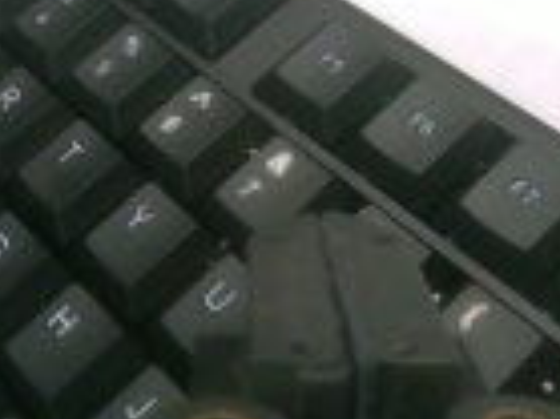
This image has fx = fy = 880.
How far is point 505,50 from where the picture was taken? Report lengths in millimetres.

167mm.

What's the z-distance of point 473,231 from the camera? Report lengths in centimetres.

I'd say 12.3cm.

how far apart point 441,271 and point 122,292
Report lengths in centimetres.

Best guess: 4.6cm.

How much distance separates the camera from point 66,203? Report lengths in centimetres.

It's roughly 13.6cm from the lens.

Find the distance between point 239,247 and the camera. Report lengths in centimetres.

About 13.0cm.

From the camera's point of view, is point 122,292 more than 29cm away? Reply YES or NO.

NO

